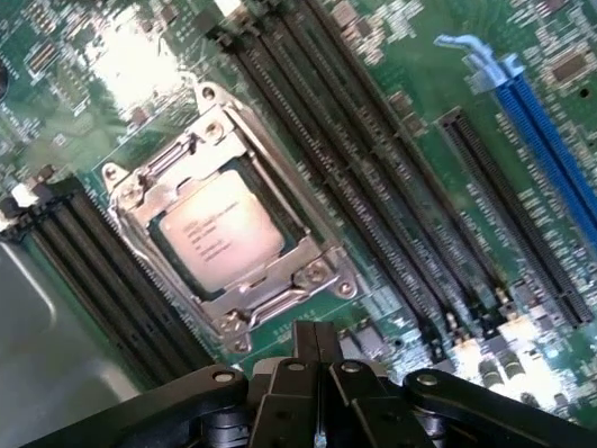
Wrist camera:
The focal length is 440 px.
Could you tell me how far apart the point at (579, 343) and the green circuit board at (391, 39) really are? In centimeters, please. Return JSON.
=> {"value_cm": 13.6}
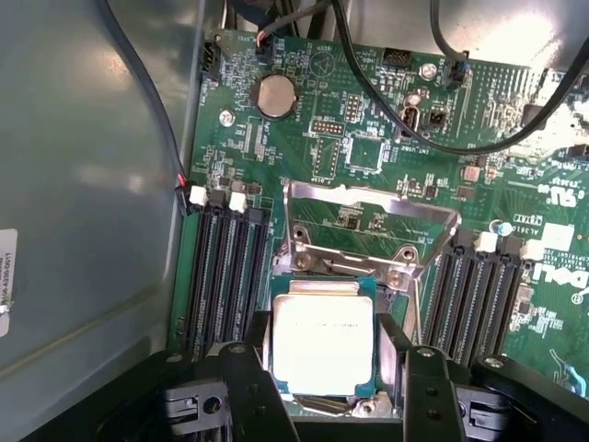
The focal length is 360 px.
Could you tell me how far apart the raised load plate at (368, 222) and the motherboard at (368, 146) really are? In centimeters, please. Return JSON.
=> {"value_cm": 3.8}
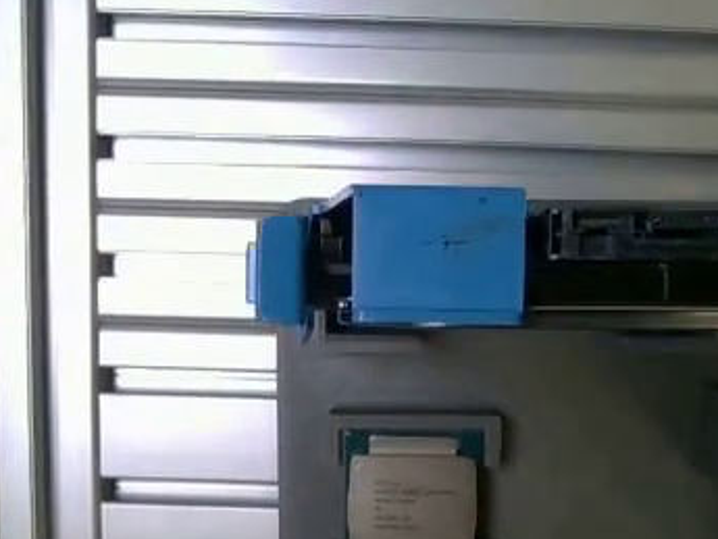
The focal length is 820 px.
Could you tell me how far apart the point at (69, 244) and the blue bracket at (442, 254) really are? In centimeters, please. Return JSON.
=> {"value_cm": 19.8}
